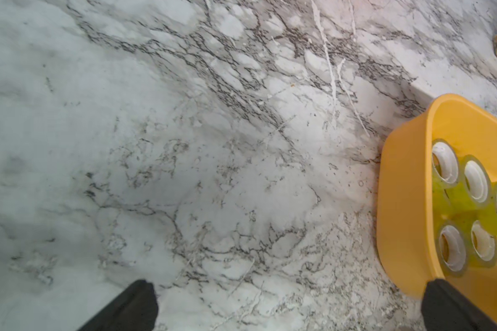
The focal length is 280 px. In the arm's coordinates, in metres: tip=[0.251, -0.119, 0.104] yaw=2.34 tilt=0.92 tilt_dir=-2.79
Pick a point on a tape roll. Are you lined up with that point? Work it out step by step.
Tape roll: pixel (470, 195)
Spot straight below the gripper: (212, 268)
Error right in the picture ≈ 0.211 m
Error up in the picture ≈ 0.050 m
Picture right, in the arm's axes = (cos(yaw), sin(yaw)) = (cos(2.34), sin(2.34)) = (-0.696, 0.718)
Picture up, in the arm's axes = (-sin(yaw), cos(yaw)) = (-0.718, -0.696)
Move = error right · picture right + error up · picture up = 0.211 · (-0.696, 0.718) + 0.050 · (-0.718, -0.696) = (-0.183, 0.117) m
New position = tip + move = (0.251, -0.119) + (-0.183, 0.117) = (0.068, -0.002) m
Distance to move = √((-0.183)² + 0.117²) = 0.217 m
Lined up (within 0.02 m)? 0.217 ≥ 0.02, so no
